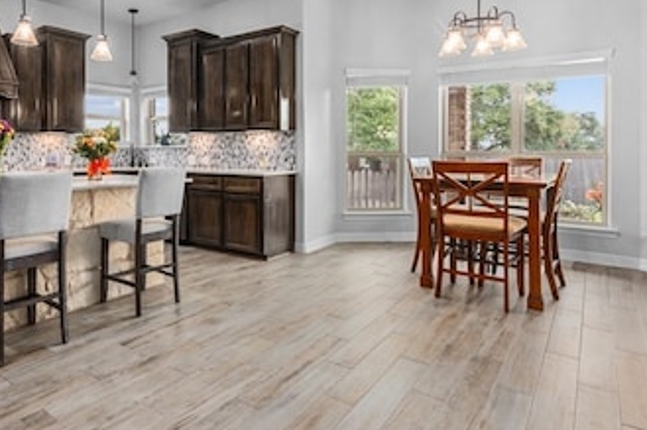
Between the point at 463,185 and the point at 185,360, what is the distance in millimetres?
2499

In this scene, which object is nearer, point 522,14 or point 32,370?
point 32,370

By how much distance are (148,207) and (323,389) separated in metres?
1.72

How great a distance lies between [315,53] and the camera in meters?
5.38

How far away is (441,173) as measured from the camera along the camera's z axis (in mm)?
3953

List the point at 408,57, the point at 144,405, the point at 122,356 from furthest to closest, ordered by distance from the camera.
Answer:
1. the point at 408,57
2. the point at 122,356
3. the point at 144,405

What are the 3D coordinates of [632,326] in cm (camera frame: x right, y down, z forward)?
(192, 68, 367)

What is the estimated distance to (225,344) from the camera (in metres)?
2.89

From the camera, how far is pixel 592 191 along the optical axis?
5573 millimetres

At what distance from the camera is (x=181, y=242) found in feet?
18.7

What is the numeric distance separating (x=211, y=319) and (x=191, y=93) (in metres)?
3.32

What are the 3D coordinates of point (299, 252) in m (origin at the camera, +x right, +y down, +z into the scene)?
(-0.34, 0.39, 5.45)

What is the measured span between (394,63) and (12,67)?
14.8 ft

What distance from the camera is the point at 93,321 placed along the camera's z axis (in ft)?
10.1

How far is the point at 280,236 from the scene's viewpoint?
5.28 metres

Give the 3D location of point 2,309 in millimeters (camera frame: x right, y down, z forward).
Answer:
(-1748, 518, 2305)

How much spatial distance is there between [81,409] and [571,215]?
522 cm

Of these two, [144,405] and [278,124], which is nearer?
[144,405]

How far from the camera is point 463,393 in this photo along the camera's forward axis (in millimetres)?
2573

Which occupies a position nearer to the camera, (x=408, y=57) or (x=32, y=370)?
(x=32, y=370)

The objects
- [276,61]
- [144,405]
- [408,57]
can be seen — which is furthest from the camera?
[408,57]

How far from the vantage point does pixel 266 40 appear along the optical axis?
16.6 ft

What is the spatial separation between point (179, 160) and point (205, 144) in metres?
0.57
